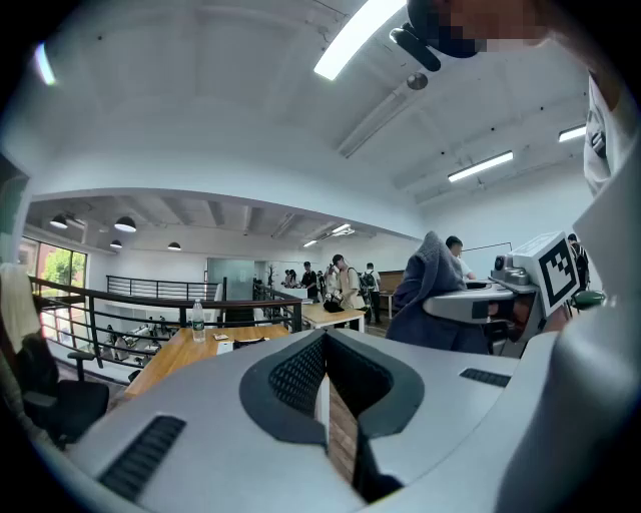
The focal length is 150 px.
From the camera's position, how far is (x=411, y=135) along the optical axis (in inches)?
75.57

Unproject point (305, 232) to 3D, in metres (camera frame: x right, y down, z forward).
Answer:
(-0.556, -0.857, 5.753)

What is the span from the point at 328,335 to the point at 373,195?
2998mm

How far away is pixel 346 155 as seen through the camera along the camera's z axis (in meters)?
2.416

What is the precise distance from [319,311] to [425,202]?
3921mm

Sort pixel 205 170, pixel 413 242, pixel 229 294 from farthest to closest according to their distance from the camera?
1. pixel 229 294
2. pixel 413 242
3. pixel 205 170

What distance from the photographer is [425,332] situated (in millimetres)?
151

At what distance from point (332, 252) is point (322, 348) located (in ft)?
18.563

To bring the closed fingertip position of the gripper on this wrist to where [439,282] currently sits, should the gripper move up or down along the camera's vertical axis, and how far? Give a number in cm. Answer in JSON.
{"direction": "up", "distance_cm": 2.3}

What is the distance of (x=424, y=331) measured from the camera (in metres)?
0.152

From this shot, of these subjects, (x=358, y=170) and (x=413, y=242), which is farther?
(x=413, y=242)

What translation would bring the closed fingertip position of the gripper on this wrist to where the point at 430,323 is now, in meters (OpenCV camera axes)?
(0.124, 0.028, 0.040)

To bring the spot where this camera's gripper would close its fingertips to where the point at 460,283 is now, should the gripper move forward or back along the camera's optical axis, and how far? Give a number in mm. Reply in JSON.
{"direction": "forward", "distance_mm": 32}

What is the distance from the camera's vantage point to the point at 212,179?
1400 mm

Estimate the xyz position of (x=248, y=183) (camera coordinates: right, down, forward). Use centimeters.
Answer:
(-85.0, -85.0, 161.0)

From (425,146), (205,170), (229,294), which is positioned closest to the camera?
(205,170)

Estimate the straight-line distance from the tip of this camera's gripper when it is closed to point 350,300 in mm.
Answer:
2333

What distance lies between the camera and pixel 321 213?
81.20 inches

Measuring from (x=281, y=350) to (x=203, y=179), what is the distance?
6.616 feet

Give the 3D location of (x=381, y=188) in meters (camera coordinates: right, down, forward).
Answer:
(1.237, -1.358, 2.834)

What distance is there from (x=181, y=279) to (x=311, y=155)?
20.442 feet

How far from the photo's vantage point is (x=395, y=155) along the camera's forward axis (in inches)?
95.45

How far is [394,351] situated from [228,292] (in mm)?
6897

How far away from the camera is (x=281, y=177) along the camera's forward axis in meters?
1.842

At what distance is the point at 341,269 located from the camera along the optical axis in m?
2.531

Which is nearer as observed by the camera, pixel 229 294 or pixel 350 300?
pixel 350 300

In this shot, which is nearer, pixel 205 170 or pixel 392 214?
pixel 205 170
